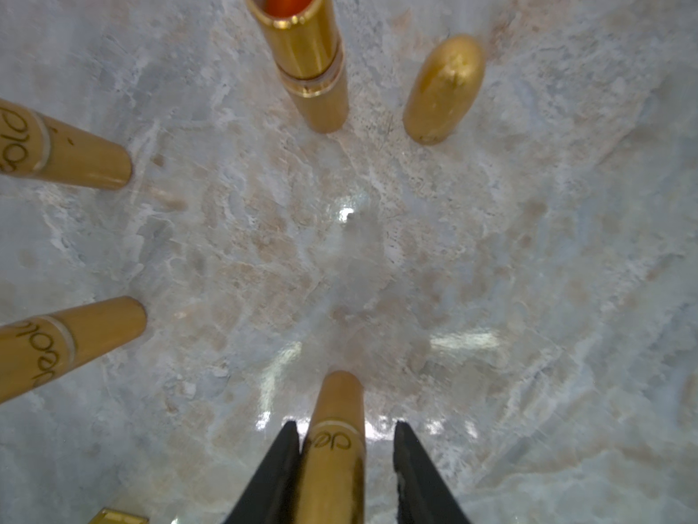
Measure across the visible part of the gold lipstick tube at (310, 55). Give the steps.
Actual size: about 1.7 cm
Edge pixels: (279, 70), (341, 42)
Size in the image = sqrt((341 - 279)^2 + (70 - 42)^2) = 68 px
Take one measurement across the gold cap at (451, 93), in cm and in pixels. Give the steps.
Actual size: about 1.7 cm
Edge pixels: (417, 76), (472, 103)
Size in the image = sqrt((472 - 417)^2 + (103 - 76)^2) = 61 px
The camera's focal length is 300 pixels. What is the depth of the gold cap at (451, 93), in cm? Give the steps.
Depth = focal length * actual size / size in the image = 300 * 1.7 / 61 = 8.4 cm
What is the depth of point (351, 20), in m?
0.11
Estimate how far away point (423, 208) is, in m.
0.12
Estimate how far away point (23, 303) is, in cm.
13.0
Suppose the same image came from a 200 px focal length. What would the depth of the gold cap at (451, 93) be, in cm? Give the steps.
Depth = focal length * actual size / size in the image = 200 * 1.7 / 61 = 5.6 cm
